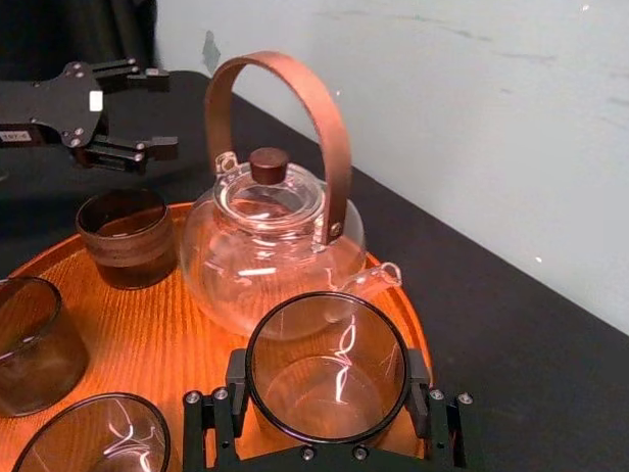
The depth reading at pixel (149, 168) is 0.500 metres.
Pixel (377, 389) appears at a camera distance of 0.189 metres.
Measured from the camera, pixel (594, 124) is 0.291 metres away.
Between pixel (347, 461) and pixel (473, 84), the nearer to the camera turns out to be pixel (347, 461).
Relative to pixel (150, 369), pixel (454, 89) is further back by 0.092 metres.
